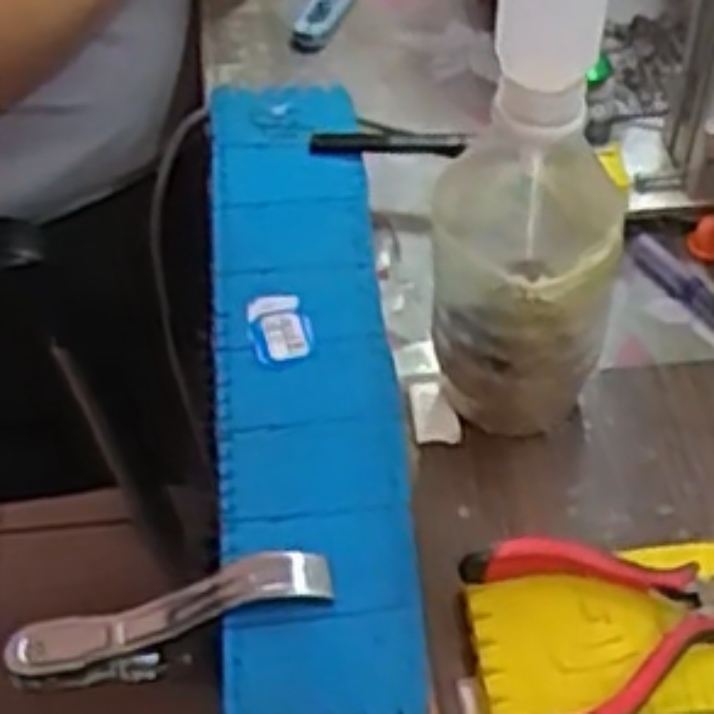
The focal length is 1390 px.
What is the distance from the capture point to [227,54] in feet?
2.65

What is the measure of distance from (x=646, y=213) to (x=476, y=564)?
239 millimetres

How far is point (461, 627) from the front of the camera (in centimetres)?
52.2

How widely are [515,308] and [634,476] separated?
101 mm

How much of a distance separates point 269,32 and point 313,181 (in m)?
0.18

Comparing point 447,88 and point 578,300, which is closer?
point 578,300

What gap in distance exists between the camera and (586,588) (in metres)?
0.51

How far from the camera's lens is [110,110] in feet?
2.66

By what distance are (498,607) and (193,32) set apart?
44.7 cm

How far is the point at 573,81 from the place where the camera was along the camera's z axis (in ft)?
1.54

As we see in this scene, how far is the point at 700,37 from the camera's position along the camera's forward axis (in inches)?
24.20

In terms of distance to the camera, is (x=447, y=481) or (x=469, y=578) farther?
(x=447, y=481)

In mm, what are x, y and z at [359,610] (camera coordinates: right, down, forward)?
(1, 90, 501)

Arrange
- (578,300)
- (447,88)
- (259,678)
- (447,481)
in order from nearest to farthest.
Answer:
(259,678)
(578,300)
(447,481)
(447,88)

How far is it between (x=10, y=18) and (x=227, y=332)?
0.573 feet

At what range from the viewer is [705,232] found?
0.66 metres

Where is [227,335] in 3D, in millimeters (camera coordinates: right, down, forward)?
(-54, -10, 598)

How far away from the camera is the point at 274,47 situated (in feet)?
2.68

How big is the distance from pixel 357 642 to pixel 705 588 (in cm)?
13.0

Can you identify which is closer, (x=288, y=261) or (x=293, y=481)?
(x=293, y=481)

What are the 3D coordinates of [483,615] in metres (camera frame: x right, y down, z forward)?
(0.047, 0.095, 0.514)

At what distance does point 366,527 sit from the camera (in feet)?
1.74

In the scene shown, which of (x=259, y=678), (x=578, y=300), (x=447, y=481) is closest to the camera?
(x=259, y=678)
